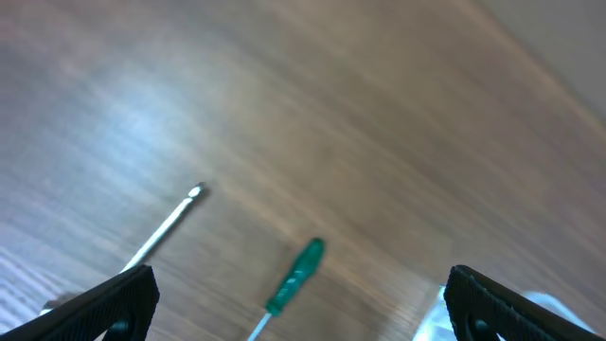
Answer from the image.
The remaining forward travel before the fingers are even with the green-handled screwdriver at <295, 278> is 12.3 centimeters.
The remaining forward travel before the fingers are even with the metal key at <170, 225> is 13.3 centimeters.
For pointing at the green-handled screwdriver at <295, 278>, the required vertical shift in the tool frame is down.
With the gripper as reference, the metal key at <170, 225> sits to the left.
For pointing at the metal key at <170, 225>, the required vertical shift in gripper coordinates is down.
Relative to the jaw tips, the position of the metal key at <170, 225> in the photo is higher.
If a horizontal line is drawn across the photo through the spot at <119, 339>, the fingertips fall above it.
